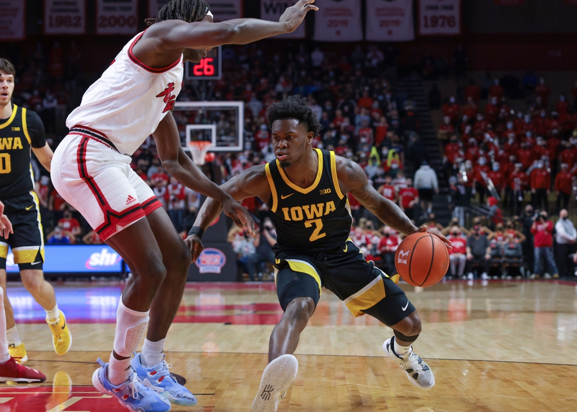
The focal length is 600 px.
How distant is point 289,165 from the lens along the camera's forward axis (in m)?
3.94

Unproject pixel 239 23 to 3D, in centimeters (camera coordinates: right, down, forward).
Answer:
(-25, -93, 306)

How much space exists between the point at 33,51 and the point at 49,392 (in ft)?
74.8

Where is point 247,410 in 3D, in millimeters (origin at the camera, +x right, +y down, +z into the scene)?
(-242, 1191, 3490)

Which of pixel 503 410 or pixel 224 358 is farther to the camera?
pixel 224 358

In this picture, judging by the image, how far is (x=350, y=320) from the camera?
748 centimetres

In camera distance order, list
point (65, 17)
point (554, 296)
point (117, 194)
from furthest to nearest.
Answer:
point (65, 17) → point (554, 296) → point (117, 194)

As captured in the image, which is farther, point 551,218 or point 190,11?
point 551,218

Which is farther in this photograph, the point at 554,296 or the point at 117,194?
the point at 554,296

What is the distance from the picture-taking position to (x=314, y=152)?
13.3 ft

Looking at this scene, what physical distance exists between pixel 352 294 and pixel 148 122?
1706mm

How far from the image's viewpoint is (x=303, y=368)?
4.66 metres

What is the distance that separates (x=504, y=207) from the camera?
54.8ft

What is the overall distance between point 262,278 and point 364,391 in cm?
1011

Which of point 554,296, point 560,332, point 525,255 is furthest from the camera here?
point 525,255

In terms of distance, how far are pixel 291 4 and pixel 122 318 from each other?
759 inches

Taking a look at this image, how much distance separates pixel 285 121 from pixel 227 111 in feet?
33.2

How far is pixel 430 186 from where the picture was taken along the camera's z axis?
16.2 metres

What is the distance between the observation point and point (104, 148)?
10.7ft

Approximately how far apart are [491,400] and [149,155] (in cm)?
1551

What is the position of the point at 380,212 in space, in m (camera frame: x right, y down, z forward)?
(0.64, 0.04, 4.19)

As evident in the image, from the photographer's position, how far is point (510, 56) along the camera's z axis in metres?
23.5

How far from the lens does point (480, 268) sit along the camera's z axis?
47.9 ft
